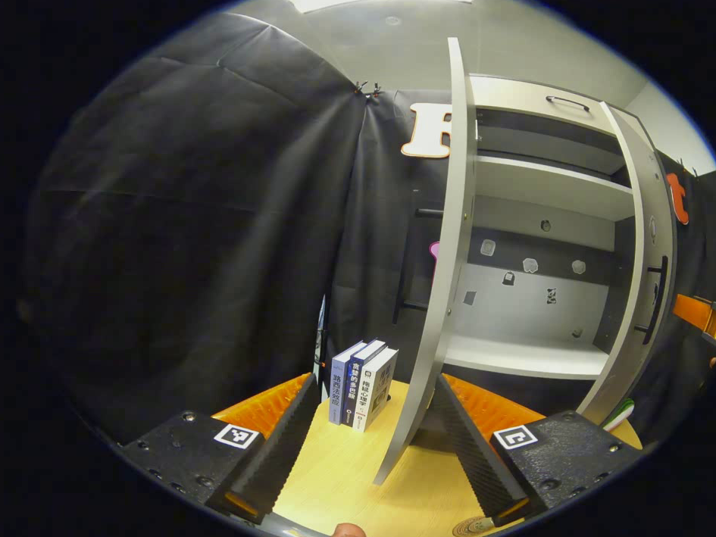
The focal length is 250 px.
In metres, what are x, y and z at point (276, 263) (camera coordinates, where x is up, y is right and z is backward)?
(0.014, -0.215, -0.617)

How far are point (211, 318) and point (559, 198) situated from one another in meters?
0.909

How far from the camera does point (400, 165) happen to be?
2.633 feet

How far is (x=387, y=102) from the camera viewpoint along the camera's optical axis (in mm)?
827

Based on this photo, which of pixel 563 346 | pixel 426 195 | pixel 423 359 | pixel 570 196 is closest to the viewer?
pixel 423 359

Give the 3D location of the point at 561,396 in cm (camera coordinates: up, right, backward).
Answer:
(-41.8, 56.8, -40.8)

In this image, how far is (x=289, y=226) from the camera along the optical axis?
630 millimetres

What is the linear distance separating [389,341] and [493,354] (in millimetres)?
446

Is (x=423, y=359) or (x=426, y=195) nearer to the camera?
(x=423, y=359)

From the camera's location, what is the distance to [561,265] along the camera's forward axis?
1.671 ft

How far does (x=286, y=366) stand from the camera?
682mm

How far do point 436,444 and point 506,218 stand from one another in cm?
73.8

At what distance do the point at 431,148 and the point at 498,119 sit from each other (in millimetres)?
343

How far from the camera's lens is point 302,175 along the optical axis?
0.629m

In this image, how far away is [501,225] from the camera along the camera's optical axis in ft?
1.965

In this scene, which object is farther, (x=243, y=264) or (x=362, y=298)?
(x=362, y=298)

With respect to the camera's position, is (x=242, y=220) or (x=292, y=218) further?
(x=292, y=218)

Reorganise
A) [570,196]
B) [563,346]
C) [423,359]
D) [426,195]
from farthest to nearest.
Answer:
1. [426,195]
2. [563,346]
3. [570,196]
4. [423,359]

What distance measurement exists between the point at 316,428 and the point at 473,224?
0.784 metres

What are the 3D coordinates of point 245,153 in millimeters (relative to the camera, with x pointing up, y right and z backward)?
(301, -266, -461)

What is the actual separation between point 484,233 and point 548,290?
0.273 metres

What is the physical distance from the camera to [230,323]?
503 mm

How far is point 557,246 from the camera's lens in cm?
51.5
